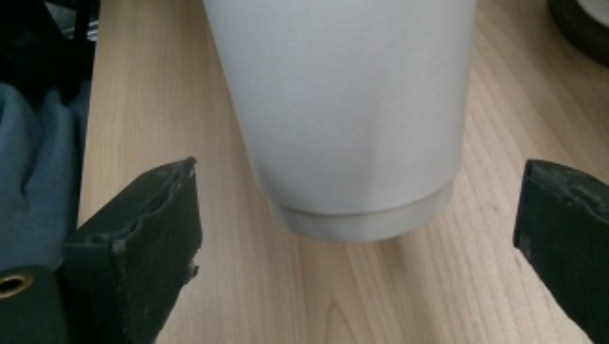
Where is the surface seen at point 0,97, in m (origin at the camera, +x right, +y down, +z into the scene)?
(-0.186, -0.046, 0.256)

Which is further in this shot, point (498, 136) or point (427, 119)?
point (498, 136)

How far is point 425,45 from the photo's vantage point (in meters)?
0.091

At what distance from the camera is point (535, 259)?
0.285ft

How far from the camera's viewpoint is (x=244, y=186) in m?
0.210

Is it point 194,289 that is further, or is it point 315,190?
point 194,289

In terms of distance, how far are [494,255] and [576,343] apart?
42 mm

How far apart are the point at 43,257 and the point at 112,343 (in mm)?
166

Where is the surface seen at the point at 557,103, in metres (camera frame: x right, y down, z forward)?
(0.126, -0.034, 0.192)

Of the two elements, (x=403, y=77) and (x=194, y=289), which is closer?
(x=403, y=77)

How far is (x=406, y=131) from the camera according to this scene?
100 millimetres

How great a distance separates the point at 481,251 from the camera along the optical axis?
17.2 cm

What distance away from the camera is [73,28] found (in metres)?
0.323

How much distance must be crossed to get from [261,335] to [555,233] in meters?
0.133

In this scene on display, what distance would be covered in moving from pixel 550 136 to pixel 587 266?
0.137 m

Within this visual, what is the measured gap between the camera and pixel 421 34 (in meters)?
0.089

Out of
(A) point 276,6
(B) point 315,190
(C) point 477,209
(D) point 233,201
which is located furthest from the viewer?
(D) point 233,201

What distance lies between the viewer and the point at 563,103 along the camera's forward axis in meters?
0.192

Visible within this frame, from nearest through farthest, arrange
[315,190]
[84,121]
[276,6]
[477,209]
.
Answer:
[276,6] < [315,190] < [477,209] < [84,121]

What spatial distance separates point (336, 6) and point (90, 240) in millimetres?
64

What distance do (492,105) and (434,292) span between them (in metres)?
0.099

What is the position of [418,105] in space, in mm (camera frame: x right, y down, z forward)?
(28, -16, 97)

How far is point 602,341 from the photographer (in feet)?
0.224
